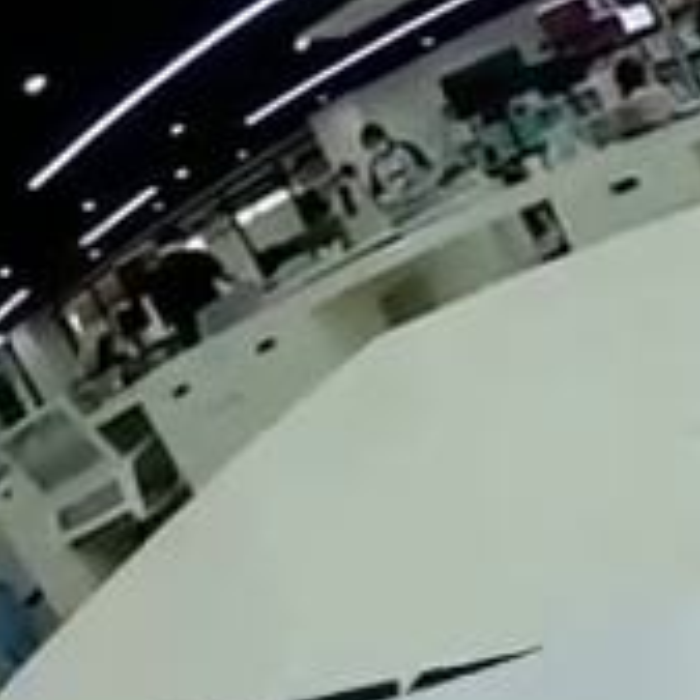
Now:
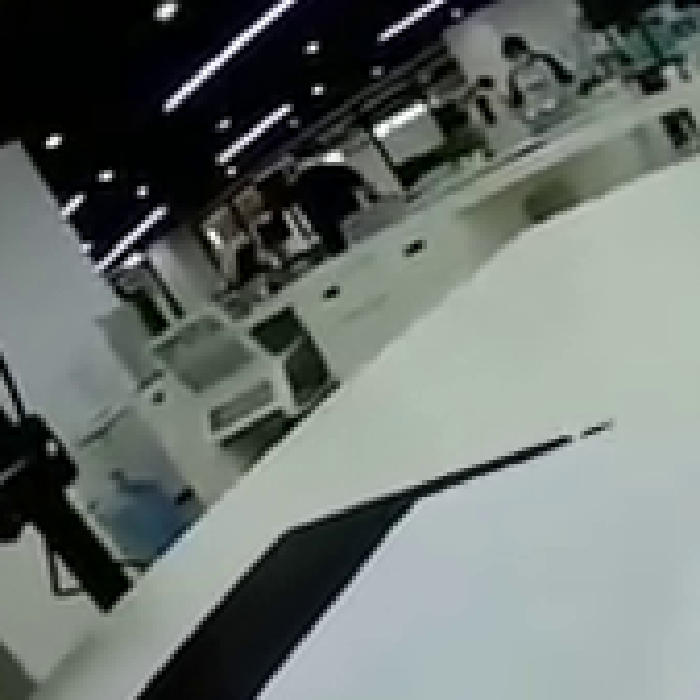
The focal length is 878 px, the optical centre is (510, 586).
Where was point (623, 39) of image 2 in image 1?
[486, 129]
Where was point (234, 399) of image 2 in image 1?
[82, 500]
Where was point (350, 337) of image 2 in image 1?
[201, 437]
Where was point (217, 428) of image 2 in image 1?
[66, 529]
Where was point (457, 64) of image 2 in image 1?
[322, 150]
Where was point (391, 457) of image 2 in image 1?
[196, 654]
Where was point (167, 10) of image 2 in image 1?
[37, 83]
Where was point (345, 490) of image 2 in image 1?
[143, 696]
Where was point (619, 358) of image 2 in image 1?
[466, 546]
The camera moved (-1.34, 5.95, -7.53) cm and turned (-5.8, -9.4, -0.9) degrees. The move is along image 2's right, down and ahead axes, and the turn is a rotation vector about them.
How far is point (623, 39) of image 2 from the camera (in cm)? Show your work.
Same point in image 1: (486, 129)
Lens distortion: too large to triangulate
Estimated depth: about 465.6 cm
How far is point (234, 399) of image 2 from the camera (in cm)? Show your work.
Same point in image 1: (82, 500)
Lens distortion: too large to triangulate
Estimated depth: about 316.0 cm
